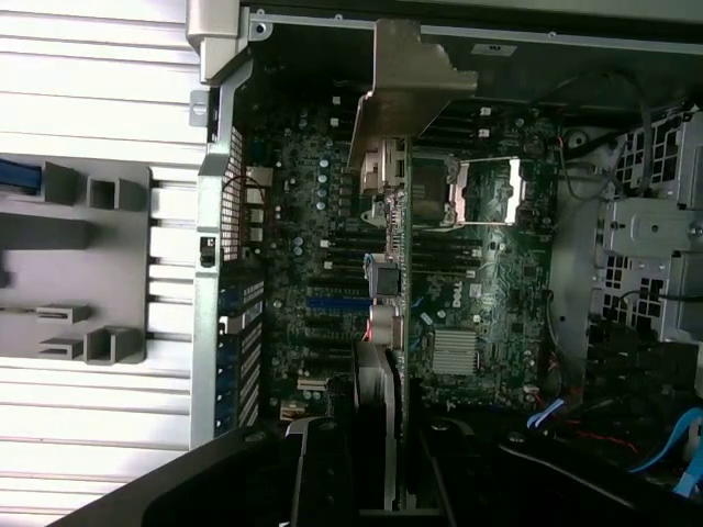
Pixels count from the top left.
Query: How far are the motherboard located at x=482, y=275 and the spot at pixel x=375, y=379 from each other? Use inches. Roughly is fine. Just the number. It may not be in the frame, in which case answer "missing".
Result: 13
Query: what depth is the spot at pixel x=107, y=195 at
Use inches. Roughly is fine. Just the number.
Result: 16
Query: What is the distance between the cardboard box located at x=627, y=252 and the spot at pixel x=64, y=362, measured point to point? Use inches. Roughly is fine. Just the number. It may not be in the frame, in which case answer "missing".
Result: missing
